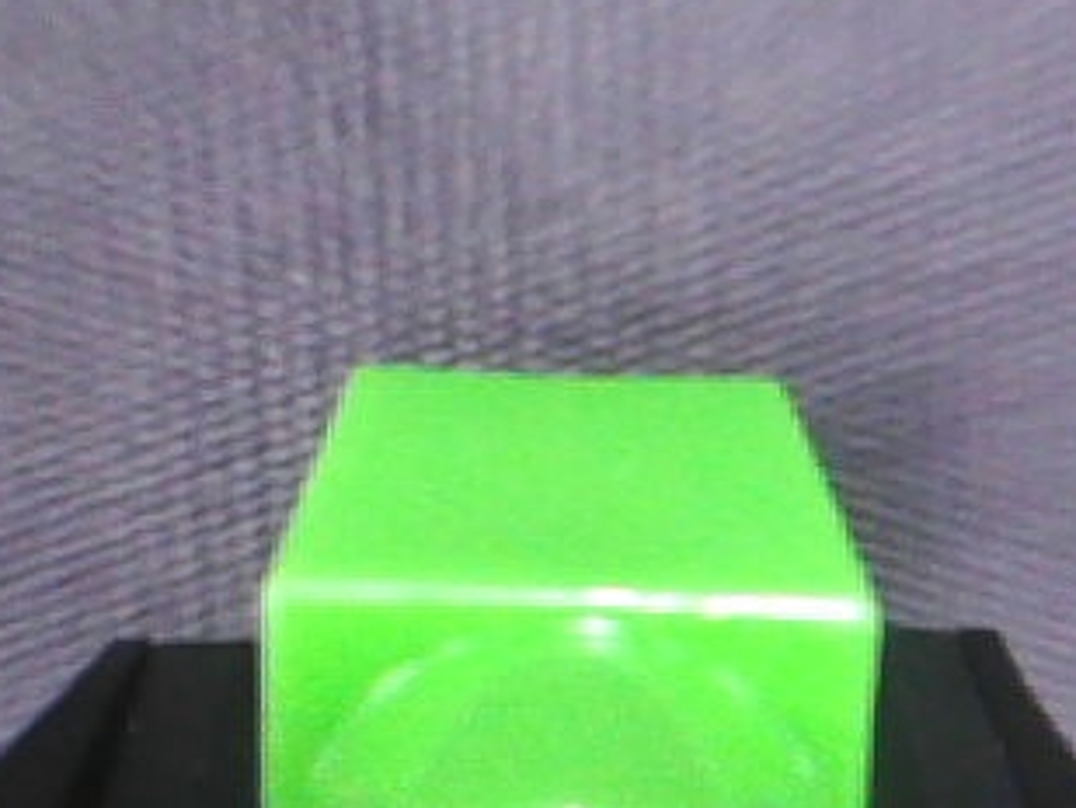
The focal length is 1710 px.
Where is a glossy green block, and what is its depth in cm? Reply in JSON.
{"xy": [576, 621], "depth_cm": 9.2}
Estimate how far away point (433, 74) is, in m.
0.139
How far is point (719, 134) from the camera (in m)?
0.138
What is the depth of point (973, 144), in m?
0.137
